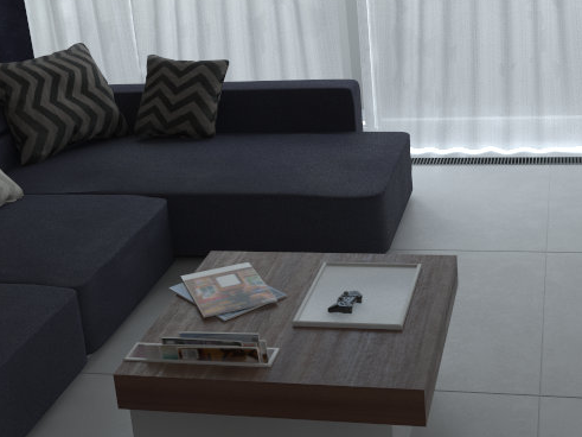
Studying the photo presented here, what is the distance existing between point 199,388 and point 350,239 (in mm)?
1469

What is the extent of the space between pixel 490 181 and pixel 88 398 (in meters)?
2.30

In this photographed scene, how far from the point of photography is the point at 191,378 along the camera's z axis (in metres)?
2.68

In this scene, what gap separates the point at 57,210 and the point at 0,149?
74cm

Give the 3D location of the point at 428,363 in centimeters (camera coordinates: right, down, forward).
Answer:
(34, 36, 264)

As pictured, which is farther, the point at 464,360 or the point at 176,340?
the point at 464,360

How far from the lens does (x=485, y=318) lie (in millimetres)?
3574

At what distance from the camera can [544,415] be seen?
9.84ft

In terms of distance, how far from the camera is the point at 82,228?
12.5 feet

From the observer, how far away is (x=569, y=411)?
3006 millimetres

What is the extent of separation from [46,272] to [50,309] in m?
0.29

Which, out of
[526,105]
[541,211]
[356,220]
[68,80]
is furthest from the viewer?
[526,105]

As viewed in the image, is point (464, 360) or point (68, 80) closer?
point (464, 360)

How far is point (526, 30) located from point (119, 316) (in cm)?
252

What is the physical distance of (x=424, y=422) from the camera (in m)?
2.55

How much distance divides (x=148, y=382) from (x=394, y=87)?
289cm

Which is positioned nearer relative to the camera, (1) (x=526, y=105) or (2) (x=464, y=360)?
(2) (x=464, y=360)

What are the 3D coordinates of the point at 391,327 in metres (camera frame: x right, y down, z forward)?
(0.27, 0.29, 2.82)

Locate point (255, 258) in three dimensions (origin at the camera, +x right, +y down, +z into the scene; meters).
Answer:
(-0.11, 0.12, 3.36)

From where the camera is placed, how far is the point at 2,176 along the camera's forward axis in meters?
4.12

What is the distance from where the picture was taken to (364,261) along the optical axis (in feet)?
10.7

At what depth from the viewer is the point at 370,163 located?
4.28 meters

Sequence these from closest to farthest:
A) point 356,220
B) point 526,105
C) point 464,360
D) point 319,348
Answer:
1. point 319,348
2. point 464,360
3. point 356,220
4. point 526,105
